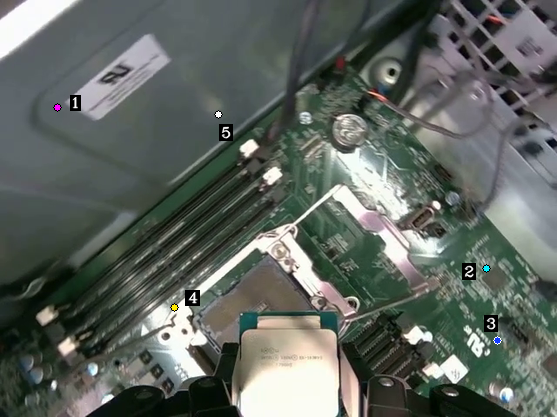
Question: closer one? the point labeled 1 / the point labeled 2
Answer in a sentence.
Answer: The point labeled 1 is the nearer one.

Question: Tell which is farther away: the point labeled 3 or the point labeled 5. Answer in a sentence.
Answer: My answer is the point labeled 3.

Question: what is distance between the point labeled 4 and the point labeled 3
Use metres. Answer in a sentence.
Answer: They're about 0.190 meters apart.

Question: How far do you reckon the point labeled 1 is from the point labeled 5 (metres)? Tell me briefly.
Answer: Close to 0.084 meters.

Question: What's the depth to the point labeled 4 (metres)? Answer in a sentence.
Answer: The camera is 0.200 meters from the point labeled 4.

